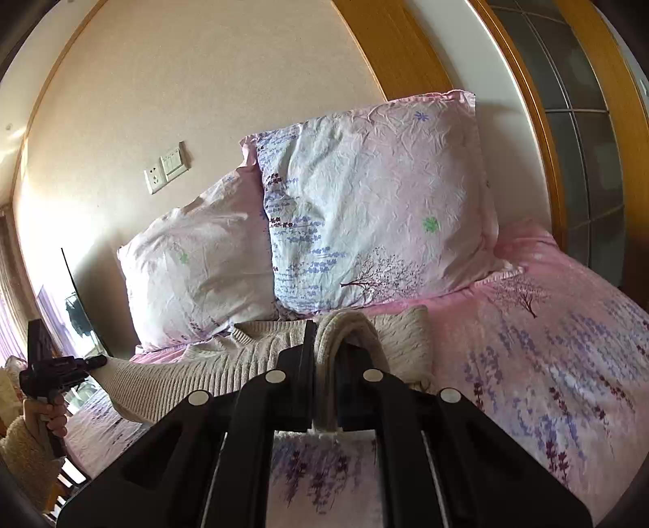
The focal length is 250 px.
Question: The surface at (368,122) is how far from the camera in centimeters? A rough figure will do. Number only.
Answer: 39

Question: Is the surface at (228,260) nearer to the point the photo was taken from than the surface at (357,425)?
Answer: no

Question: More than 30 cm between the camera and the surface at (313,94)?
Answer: yes

